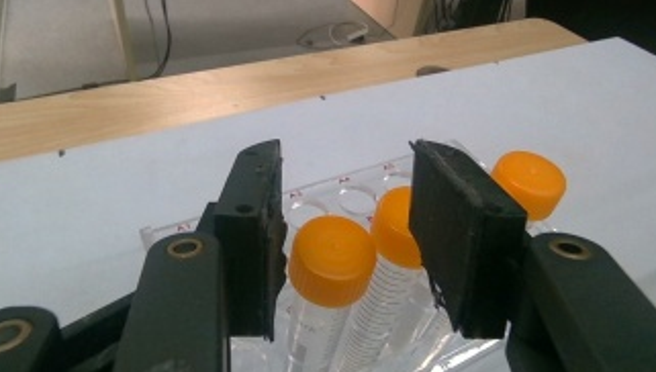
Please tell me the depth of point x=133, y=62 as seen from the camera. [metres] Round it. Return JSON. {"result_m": 1.48}
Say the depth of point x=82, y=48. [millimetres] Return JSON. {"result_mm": 1629}
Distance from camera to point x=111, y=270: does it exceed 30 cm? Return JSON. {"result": false}
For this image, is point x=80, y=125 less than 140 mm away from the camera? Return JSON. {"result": false}
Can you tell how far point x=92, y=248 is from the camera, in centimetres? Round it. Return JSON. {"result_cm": 24}
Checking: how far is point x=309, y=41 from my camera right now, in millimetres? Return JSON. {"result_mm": 1842}
